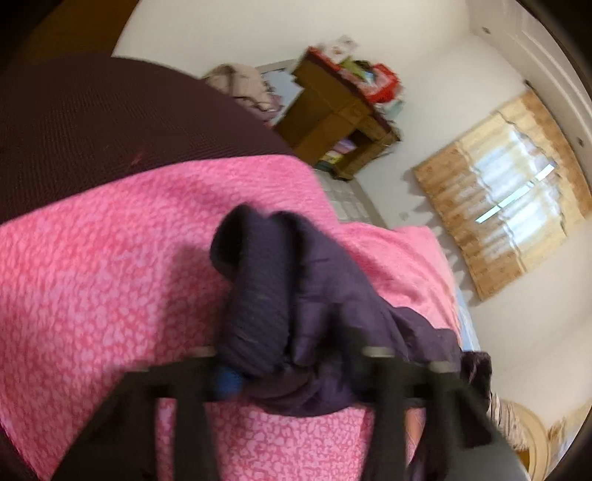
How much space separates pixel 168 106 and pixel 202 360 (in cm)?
23.6

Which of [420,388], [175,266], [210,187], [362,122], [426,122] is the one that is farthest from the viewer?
[426,122]

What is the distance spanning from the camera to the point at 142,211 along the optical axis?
0.116 meters

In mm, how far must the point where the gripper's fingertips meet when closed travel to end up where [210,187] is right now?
103

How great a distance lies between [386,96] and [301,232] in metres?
2.086

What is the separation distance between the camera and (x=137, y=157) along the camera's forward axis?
0.127 m

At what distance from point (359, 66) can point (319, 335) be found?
6.365 feet

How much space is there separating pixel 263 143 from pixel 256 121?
0.058m

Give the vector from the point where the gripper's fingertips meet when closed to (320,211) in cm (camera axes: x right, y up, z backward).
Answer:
(3.4, 7.9, -10.7)

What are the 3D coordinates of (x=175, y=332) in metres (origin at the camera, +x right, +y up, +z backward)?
(-0.058, -0.041, -0.100)

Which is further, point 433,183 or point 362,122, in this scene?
point 433,183

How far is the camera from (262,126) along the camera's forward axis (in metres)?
0.272

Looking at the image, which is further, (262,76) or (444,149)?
(444,149)

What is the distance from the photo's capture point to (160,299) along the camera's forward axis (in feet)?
0.337

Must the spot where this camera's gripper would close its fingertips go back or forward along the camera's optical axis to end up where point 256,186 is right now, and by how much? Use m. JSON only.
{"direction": "forward", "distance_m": 0.056}

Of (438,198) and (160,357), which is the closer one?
(160,357)

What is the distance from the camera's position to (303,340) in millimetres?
92

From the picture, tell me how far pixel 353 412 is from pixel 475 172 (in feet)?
7.141

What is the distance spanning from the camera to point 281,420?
0.322 ft

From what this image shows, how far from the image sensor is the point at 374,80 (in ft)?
4.391

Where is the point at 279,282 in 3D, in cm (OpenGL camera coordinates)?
(-0.4, -1.3, -9.8)

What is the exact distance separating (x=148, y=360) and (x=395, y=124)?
7.612ft

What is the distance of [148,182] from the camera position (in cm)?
12.5

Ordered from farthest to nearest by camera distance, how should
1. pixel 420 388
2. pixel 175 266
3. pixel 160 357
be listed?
pixel 175 266 → pixel 160 357 → pixel 420 388

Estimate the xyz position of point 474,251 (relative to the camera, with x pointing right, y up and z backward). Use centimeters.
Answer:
(163.1, 0.8, -150.1)

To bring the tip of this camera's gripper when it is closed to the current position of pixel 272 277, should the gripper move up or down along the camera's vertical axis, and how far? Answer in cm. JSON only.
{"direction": "up", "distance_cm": 2.4}

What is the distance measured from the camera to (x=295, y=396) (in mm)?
86
